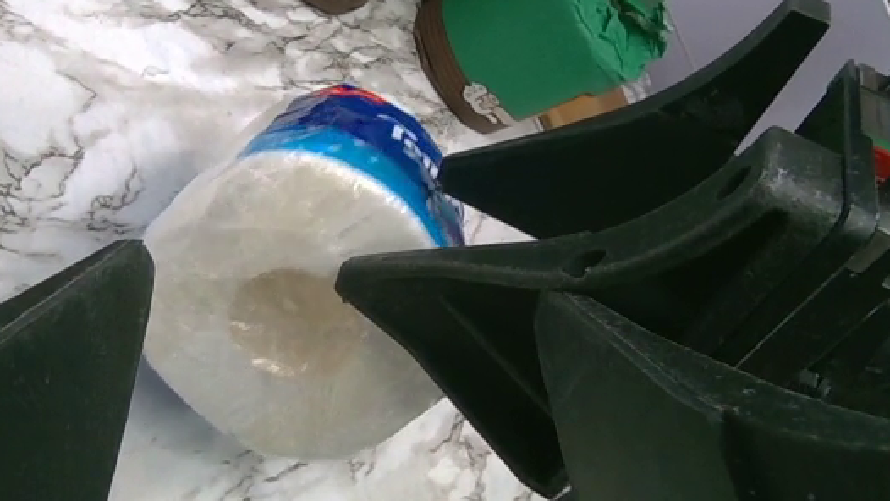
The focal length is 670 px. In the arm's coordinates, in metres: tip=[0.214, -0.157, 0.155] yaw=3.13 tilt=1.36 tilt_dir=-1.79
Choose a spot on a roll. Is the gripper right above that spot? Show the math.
Roll: pixel (252, 337)
Going straight down, the gripper lands at: (75, 375)
Gap right in the picture ≈ 0.023 m
Gap up in the picture ≈ 0.004 m
Picture right, in the arm's axes = (cos(yaw), sin(yaw)) = (cos(3.13), sin(3.13)) = (-1.000, 0.012)
Picture up, in the arm's axes = (-sin(yaw), cos(yaw)) = (-0.012, -1.000)
Move = gap right × picture right + gap up × picture up = 0.023 × (-1.000, 0.012) + 0.004 × (-0.012, -1.000) = (-0.023, -0.004) m
Goal = tip + move = (0.214, -0.157) + (-0.023, -0.004) = (0.191, -0.161) m
Length of the move = √((-0.023)² + (-0.004)²) = 0.023 m
Lined up (within 0.02 m)? 0.023 ≥ 0.02, so no
